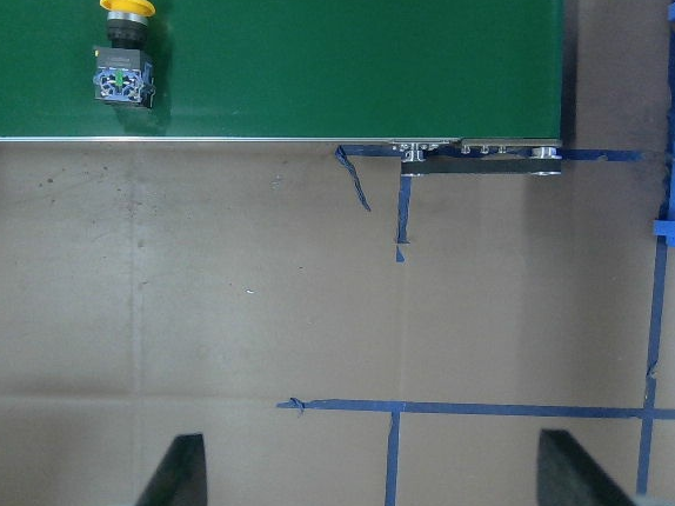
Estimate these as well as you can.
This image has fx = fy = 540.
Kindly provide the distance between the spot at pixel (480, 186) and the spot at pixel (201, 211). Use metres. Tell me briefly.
Roughly 0.259 m.
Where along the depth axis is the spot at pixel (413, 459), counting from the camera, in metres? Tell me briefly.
0.528 m from the camera.
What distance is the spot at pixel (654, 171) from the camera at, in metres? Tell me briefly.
Somewhere near 0.497 m.
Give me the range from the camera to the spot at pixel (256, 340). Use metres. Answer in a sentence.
It's 0.518 m away.
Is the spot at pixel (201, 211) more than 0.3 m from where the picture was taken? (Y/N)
Y
